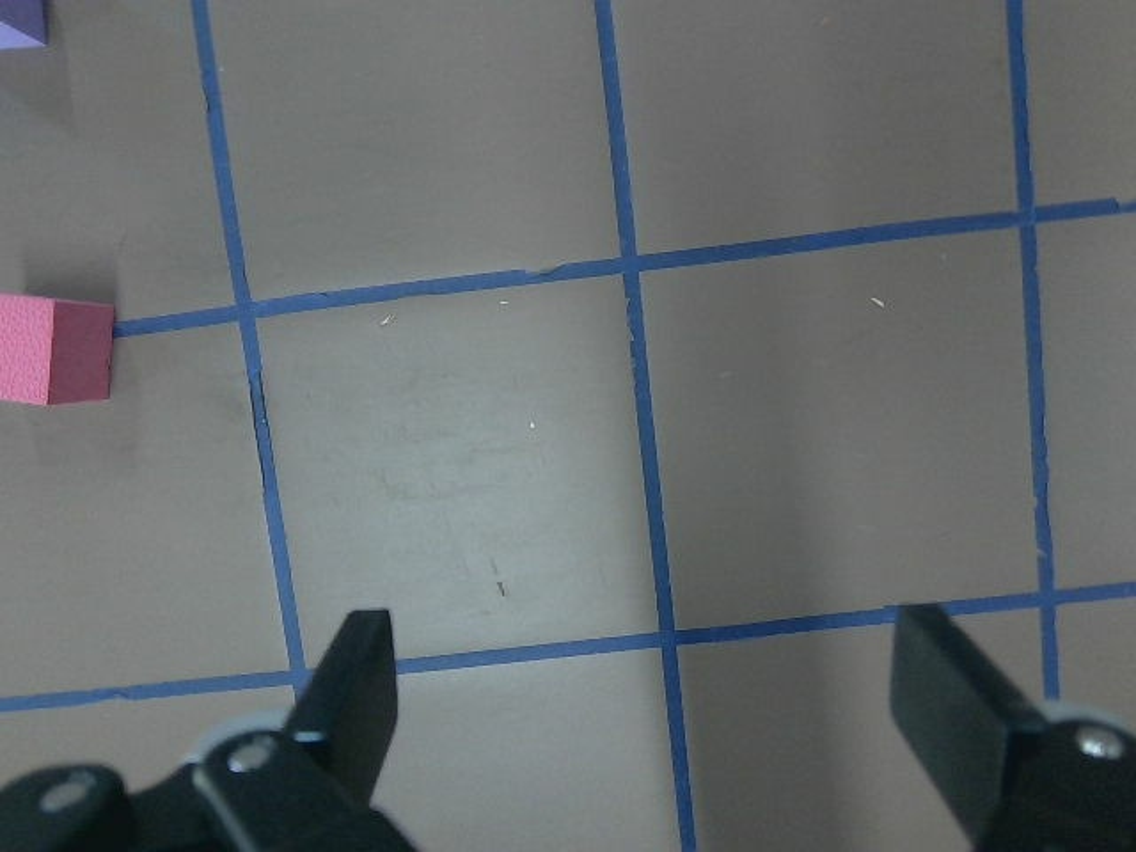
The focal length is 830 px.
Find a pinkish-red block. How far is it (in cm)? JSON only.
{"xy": [54, 352], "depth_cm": 46.3}
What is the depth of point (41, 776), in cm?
9.4
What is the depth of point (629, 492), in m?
0.525
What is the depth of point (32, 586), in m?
0.540
